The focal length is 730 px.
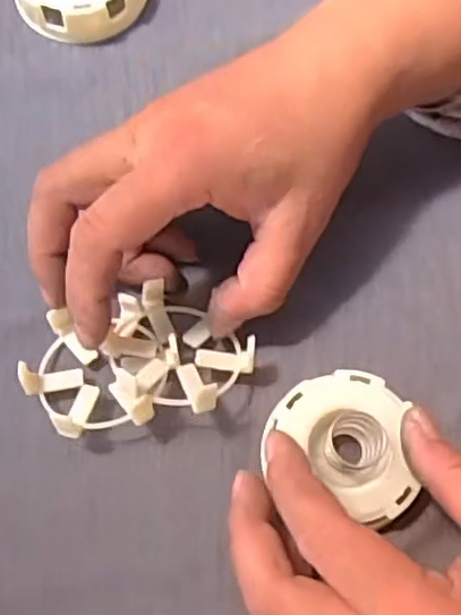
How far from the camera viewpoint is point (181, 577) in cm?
29.1

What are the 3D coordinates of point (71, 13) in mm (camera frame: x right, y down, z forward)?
(-76, -140, 366)

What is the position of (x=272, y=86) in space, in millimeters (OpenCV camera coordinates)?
(16, -80, 275)

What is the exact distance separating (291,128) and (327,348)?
0.328 ft

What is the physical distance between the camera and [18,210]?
347 millimetres

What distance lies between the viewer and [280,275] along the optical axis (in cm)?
29.4

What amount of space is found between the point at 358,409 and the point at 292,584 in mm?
81

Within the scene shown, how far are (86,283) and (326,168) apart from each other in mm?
100

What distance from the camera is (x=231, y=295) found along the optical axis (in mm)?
298

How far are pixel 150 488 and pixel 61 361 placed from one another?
0.07 m

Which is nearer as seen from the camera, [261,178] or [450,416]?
[261,178]

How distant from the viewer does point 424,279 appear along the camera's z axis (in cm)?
33.6

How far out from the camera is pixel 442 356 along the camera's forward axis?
0.32m

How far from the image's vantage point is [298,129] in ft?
0.90

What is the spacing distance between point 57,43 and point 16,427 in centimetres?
19.6

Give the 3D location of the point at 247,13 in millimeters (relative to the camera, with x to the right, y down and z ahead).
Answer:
(9, -148, 384)

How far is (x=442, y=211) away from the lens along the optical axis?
1.131 feet

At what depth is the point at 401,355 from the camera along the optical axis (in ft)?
1.06

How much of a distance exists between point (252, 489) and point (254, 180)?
115 millimetres
